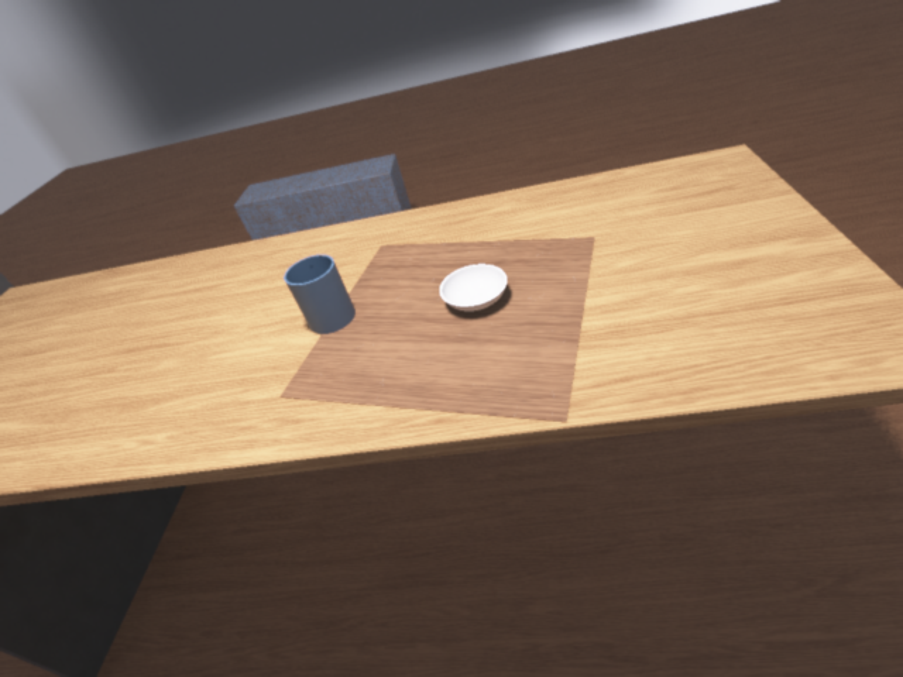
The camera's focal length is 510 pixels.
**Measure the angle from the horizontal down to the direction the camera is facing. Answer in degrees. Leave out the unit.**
40

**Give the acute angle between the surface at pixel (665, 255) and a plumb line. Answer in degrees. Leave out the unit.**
90

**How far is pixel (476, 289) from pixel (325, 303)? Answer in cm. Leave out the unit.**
22.8

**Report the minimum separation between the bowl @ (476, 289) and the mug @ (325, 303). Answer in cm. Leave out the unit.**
14.5

